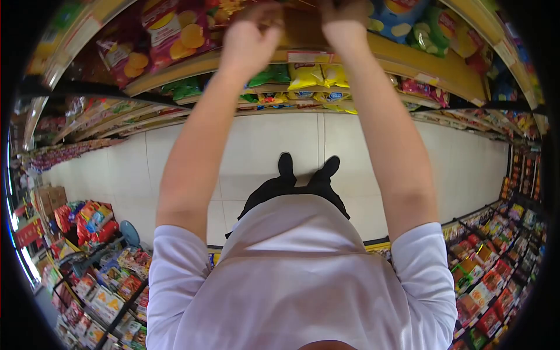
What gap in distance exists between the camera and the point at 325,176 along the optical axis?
1275 mm

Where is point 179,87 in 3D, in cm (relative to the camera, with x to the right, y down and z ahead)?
(-33.6, -28.9, 47.0)

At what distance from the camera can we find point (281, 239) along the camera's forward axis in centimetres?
28.3

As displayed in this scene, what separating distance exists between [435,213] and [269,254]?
0.273 metres

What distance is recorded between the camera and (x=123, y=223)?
1.570m

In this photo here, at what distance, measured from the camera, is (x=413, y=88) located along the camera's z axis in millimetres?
453

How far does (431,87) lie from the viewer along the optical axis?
421 mm

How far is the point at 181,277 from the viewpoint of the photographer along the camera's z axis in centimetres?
17.6

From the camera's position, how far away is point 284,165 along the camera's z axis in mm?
1349

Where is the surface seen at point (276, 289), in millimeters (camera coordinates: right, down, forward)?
(-6, 144, 191)

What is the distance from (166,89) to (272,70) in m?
0.378

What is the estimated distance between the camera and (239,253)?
0.276m

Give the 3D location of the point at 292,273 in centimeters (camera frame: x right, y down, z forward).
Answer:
(1.5, 13.3, 21.7)

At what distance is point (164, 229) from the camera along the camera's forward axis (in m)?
0.208
